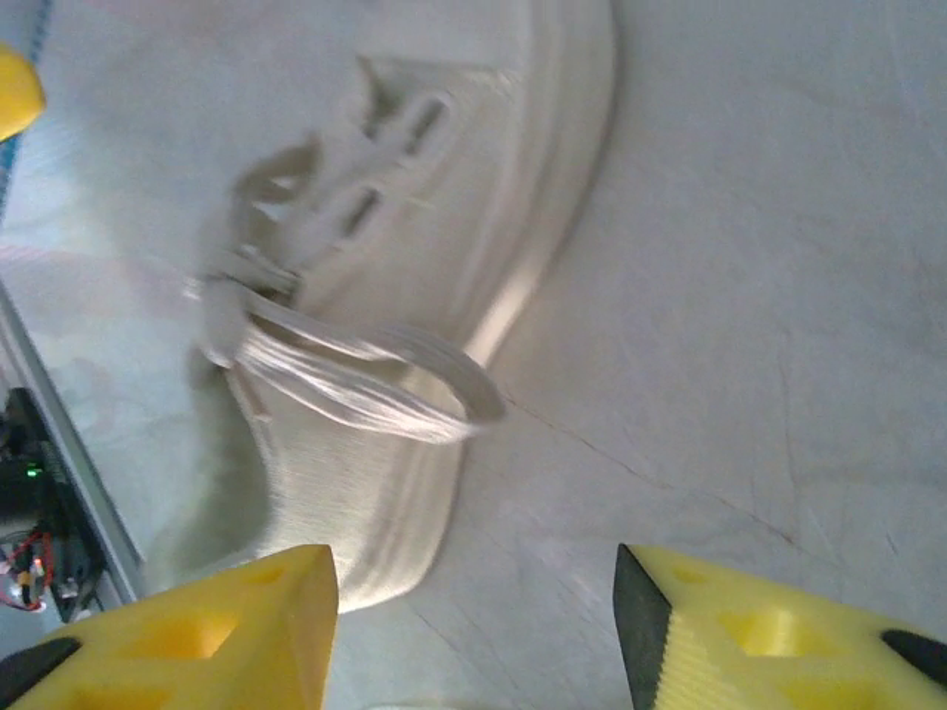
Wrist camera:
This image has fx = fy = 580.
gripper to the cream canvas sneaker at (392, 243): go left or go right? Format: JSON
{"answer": "left"}
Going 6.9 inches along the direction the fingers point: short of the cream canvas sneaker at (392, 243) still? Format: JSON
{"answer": false}
